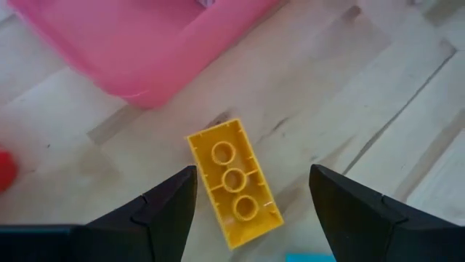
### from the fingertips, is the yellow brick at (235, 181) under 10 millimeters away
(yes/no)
no

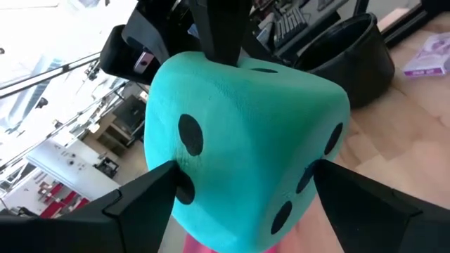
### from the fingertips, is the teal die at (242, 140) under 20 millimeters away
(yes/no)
no

